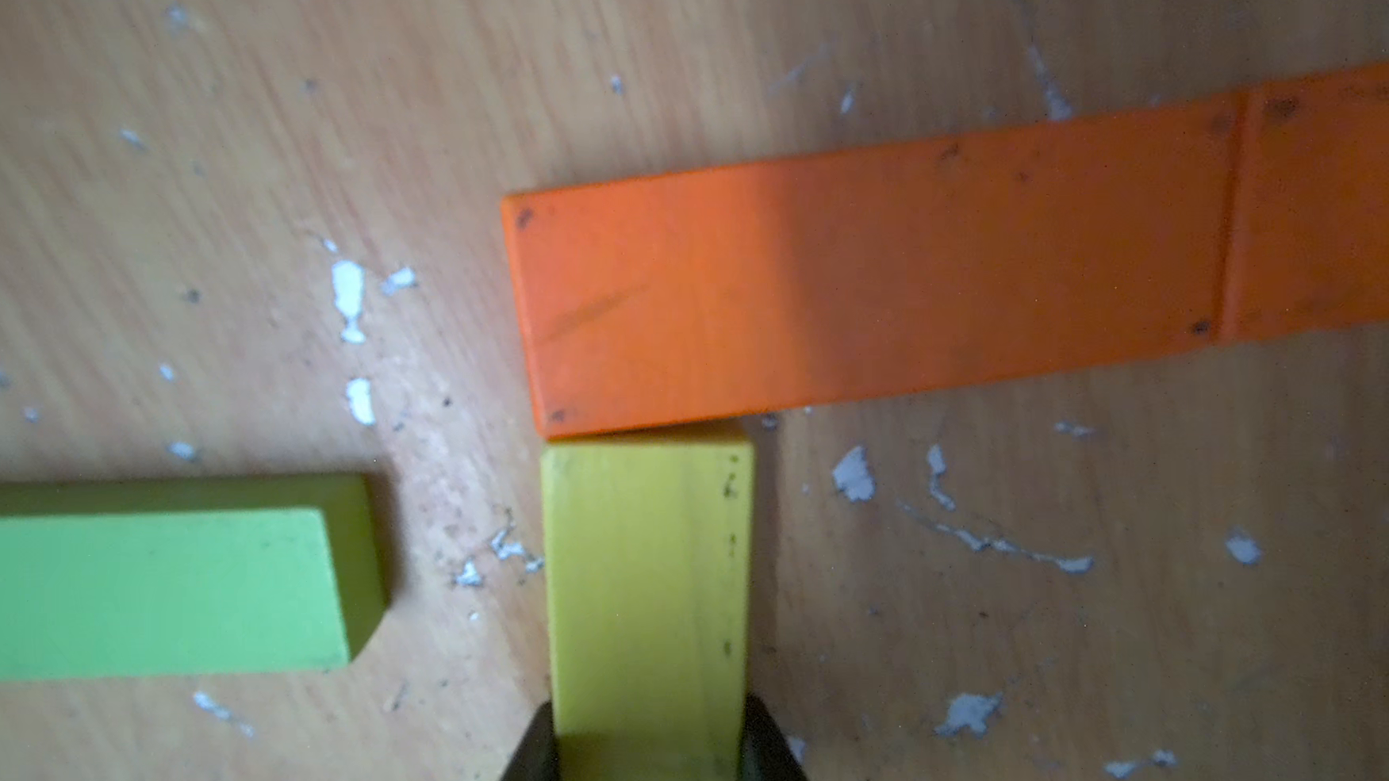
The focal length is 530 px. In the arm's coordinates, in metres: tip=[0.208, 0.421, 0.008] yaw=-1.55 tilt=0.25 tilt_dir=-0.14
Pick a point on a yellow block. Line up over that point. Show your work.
Yellow block: at (646, 496)
Where the gripper would land: (635, 730)
Error right in the image: about 0.000 m
Error up in the image: about 0.046 m
Image right, in the arm's axes = (cos(yaw), sin(yaw)) = (cos(-1.55), sin(-1.55)) = (0.021, -1.000)
Image up, in the arm's axes = (-sin(yaw), cos(yaw)) = (1.000, 0.021)
Move = error right * image right + error up * image up = 0.000 * (0.021, -1.000) + 0.046 * (1.000, 0.021) = (0.046, 0.001) m
Goal = tip + move = (0.208, 0.421) + (0.046, 0.001) = (0.254, 0.422) m
Distance to move = sqrt(0.046^2 + 0.001^2) = 0.046 m
Lined up before moving (within 0.02 m)? 0.046 >= 0.02, so no
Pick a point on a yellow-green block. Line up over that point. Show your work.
Yellow-green block: at (186, 576)
Where the gripper would land: (635, 730)
Error right in the image: about -0.065 m
Error up in the image: about 0.034 m
Image right, in the arm's axes = (cos(yaw), sin(yaw)) = (cos(-1.55), sin(-1.55)) = (0.021, -1.000)
Image up, in the arm's axes = (-sin(yaw), cos(yaw)) = (1.000, 0.021)
Move = error right * image right + error up * image up = -0.065 * (0.021, -1.000) + 0.034 * (1.000, 0.021) = (0.033, 0.066) m
Goal = tip + move = (0.208, 0.421) + (0.033, 0.066) = (0.241, 0.487) m
Distance to move = sqrt(0.033^2 + 0.066^2) = 0.074 m
Lined up before moving (within 0.02 m)? 0.074 >= 0.02, so no
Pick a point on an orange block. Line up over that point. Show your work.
Orange block: at (1016, 252)
Where the gripper would land: (635, 730)
Error right in the image: about 0.046 m
Error up in the image: about 0.076 m
Image right, in the arm's axes = (cos(yaw), sin(yaw)) = (cos(-1.55), sin(-1.55)) = (0.021, -1.000)
Image up, in the arm's axes = (-sin(yaw), cos(yaw)) = (1.000, 0.021)
Move = error right * image right + error up * image up = 0.046 * (0.021, -1.000) + 0.076 * (1.000, 0.021) = (0.077, -0.044) m
Goal = tip + move = (0.208, 0.421) + (0.077, -0.044) = (0.285, 0.377) m
Distance to move = sqrt(0.077^2 + (-0.044)^2) = 0.089 m
Lined up before moving (within 0.02 m)? 0.089 >= 0.02, so no
